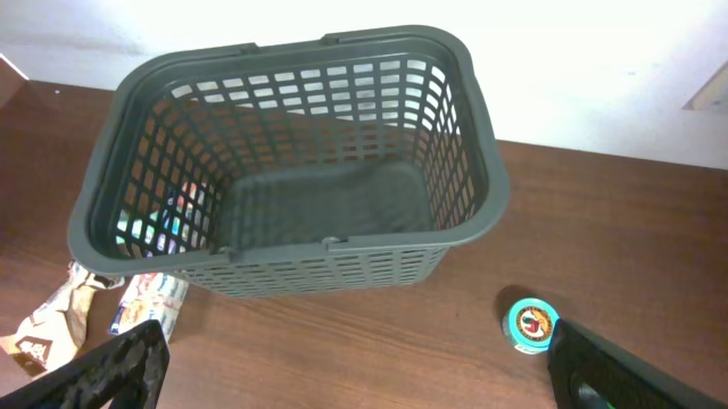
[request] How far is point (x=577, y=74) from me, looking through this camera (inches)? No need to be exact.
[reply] 22 in
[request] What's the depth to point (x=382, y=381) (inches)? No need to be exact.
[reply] 21 in
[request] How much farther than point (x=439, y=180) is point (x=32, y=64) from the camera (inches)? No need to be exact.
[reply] 12 in
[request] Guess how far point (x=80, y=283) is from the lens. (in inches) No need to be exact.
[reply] 23 in
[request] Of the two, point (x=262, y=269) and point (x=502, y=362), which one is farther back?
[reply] Point (x=502, y=362)
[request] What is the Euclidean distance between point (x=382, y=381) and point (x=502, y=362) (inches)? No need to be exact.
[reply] 7 in
